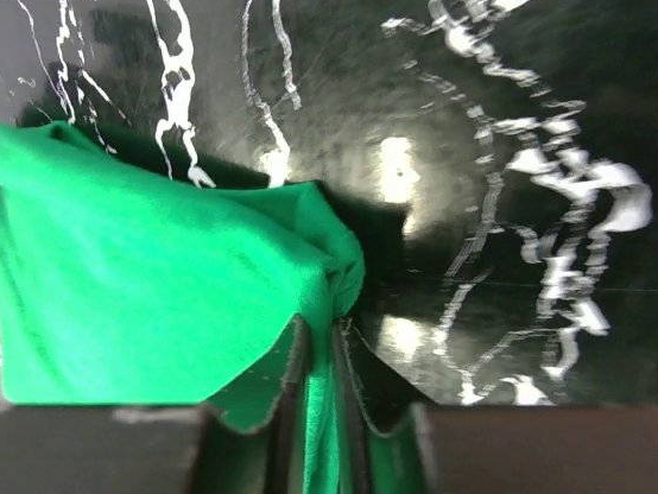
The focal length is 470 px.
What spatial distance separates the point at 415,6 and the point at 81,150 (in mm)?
148

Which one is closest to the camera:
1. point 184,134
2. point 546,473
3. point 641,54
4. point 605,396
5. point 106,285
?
point 546,473

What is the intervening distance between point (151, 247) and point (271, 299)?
0.186 feet

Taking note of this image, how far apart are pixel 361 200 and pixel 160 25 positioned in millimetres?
93

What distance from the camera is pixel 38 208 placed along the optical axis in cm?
22.3

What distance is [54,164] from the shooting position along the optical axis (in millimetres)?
186

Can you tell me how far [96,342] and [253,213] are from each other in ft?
0.44

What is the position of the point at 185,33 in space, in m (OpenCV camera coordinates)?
(-0.048, -0.071, 0.156)

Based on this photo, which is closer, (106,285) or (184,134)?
(184,134)

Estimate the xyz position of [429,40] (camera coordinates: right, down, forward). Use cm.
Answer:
(2.5, -5.1, 11.6)

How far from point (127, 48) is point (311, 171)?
88mm

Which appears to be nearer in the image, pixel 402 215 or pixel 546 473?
pixel 546 473

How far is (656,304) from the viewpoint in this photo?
0.11 meters

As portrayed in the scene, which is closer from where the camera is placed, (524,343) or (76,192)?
(524,343)

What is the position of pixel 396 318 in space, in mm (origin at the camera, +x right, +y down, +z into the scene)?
(22, 23, 151)

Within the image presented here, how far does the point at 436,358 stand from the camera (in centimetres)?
14.8

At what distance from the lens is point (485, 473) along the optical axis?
0.03 m

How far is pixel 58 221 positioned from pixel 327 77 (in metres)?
0.16

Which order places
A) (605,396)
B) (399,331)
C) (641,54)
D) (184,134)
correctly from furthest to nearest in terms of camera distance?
1. (184,134)
2. (399,331)
3. (605,396)
4. (641,54)

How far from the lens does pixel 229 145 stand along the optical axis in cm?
16.2

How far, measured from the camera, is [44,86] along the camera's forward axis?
208mm

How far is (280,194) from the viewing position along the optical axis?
0.15 meters

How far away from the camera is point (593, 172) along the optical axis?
0.11 metres
